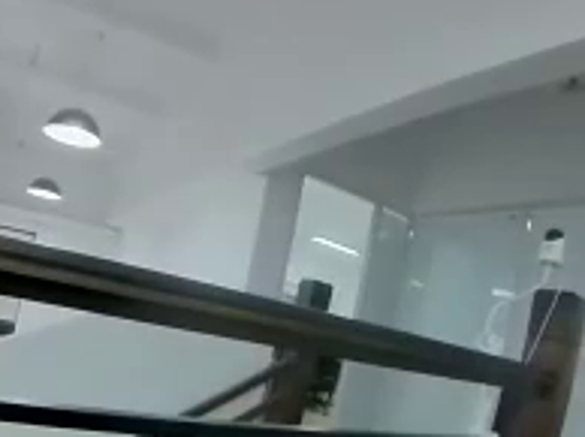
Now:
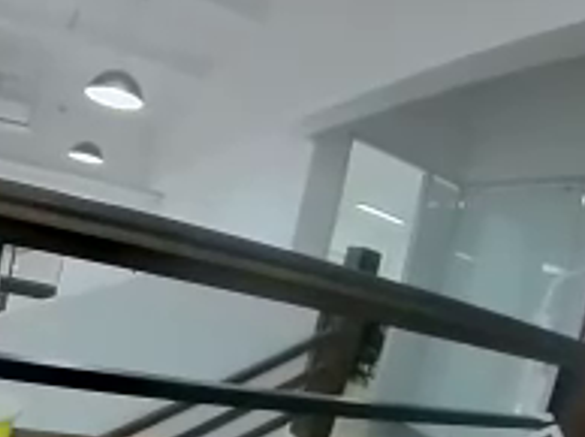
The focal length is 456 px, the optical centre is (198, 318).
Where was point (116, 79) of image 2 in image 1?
[73, 117]
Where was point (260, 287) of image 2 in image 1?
[215, 326]
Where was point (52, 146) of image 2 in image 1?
[10, 182]
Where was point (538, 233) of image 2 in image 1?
[486, 259]
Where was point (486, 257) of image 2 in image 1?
[437, 283]
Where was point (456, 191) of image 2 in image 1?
[406, 221]
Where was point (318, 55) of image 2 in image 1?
[269, 95]
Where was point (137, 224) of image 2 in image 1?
[94, 269]
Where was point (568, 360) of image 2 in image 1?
[511, 381]
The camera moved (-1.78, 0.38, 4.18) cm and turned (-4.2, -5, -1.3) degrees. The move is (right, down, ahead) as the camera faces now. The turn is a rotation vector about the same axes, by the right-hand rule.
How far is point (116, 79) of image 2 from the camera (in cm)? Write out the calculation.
Same point in image 1: (73, 117)
Lens distortion: too large to triangulate
Depth by eye ≈ 338.4 cm
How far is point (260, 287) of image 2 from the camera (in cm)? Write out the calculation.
Same point in image 1: (215, 326)
Lens distortion: small
Without the rotation = (215, 326) rotated by (4.2, 5, 1.3) degrees = (255, 293)
Shift in y = 293 − 287 = 6 px, too small to triangulate
Depth by eye ≈ 64.9 cm
